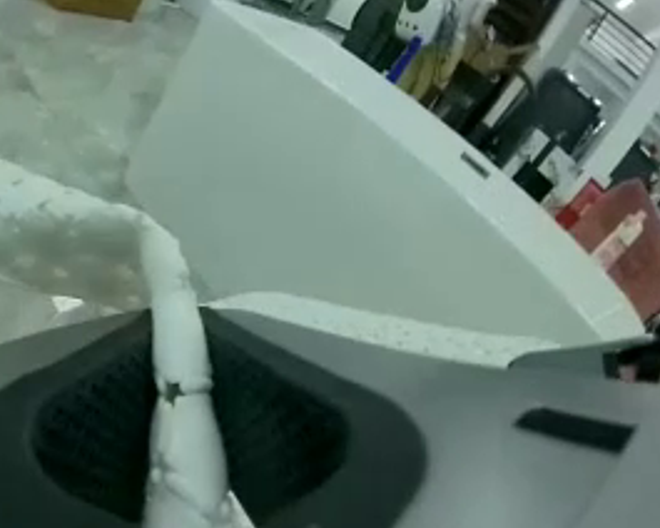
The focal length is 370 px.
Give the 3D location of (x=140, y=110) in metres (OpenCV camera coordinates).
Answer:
(-0.668, -0.541, 1.165)

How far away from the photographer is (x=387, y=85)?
115.2 cm

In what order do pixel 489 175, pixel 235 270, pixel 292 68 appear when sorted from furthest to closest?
pixel 489 175
pixel 235 270
pixel 292 68

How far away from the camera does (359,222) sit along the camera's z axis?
0.734m

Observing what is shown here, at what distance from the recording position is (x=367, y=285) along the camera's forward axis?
0.776 meters

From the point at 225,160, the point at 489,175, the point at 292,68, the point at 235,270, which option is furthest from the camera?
the point at 489,175

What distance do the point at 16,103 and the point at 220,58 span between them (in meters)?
0.687

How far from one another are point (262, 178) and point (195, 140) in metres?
0.192

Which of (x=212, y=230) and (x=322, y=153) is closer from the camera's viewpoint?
(x=322, y=153)

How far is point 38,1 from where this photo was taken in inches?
45.08

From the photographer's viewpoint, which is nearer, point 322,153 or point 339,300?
point 322,153

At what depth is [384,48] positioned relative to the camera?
9.088 feet

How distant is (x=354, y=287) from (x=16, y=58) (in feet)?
4.314

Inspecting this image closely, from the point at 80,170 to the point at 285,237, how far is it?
0.576 metres

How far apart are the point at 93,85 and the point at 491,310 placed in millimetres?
1368

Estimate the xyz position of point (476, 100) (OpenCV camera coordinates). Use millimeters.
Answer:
(1207, -1166, 2873)

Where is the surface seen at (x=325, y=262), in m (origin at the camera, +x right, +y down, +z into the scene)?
(-0.009, -0.002, 0.791)

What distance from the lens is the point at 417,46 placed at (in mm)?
1154

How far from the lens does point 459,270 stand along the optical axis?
2.318 feet

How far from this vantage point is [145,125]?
112.5 cm

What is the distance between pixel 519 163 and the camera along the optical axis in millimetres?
2684

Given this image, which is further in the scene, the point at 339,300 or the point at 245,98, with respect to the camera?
the point at 339,300

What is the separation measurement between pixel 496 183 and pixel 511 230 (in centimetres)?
49.6
